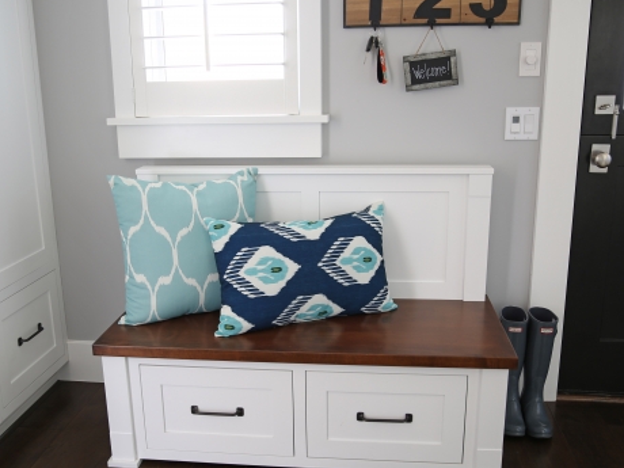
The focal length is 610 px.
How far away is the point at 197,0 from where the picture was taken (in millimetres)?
2118

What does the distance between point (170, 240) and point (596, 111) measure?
1.50m

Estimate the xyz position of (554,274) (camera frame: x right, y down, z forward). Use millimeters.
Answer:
(875, 148, 2248)

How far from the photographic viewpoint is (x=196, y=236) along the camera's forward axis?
196cm

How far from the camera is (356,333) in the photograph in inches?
74.5

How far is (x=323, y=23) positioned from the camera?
7.02ft

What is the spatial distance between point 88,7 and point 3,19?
0.96 ft

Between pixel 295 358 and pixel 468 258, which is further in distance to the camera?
pixel 468 258

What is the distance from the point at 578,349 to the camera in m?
2.35

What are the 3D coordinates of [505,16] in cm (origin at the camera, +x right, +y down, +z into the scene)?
(64, -72, 209)

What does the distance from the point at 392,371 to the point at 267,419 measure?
415 mm

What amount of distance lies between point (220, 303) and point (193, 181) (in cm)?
47

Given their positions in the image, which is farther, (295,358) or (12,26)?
(12,26)

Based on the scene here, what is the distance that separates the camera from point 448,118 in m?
2.18

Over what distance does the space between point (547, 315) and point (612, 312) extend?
0.32 meters

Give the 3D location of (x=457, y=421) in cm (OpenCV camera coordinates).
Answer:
(43, 56, 183)

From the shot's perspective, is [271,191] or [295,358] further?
[271,191]

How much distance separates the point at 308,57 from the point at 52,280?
4.24 feet

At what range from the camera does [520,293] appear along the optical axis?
7.56 ft

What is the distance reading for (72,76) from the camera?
7.38 feet

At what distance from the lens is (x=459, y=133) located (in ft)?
7.18
